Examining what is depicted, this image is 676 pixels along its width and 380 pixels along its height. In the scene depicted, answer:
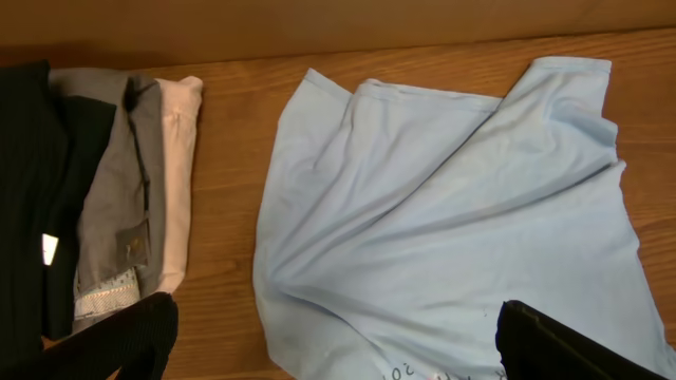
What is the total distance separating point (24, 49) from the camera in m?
0.38

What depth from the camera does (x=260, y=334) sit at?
38.6cm

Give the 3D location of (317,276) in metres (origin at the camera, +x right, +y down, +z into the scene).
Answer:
(-0.025, 0.099, 0.399)

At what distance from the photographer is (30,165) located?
270 mm

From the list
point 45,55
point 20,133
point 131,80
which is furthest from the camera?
point 45,55

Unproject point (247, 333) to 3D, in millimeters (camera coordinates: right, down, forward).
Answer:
(-103, 160, 386)

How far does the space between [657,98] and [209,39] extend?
57.5 centimetres

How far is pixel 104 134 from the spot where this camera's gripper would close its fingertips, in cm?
30.3

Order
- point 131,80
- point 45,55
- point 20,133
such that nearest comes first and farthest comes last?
point 20,133 < point 131,80 < point 45,55

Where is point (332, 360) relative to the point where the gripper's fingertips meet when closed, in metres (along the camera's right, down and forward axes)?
(-0.007, 0.156, 0.288)

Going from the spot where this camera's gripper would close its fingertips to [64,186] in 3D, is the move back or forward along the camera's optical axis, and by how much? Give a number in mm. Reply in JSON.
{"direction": "forward", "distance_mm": 187}

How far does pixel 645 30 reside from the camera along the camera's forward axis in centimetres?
46.6

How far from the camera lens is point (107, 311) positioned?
12.18 inches

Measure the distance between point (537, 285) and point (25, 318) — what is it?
50.8 centimetres

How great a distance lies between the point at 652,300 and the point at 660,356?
62 mm

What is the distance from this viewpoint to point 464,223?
414 mm

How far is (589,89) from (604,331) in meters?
0.30

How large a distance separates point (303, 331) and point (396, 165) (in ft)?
0.74

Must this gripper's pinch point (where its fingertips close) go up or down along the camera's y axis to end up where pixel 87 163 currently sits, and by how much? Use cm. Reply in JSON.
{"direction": "up", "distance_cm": 5.8}

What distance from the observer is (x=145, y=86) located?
345 mm

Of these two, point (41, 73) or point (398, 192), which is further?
point (398, 192)

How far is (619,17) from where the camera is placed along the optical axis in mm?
435

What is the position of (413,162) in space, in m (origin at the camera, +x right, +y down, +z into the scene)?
(0.092, -0.036, 0.426)

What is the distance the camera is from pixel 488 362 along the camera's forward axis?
387 mm

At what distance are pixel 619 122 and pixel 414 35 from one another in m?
0.29

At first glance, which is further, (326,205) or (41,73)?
(326,205)

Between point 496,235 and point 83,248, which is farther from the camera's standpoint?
point 496,235
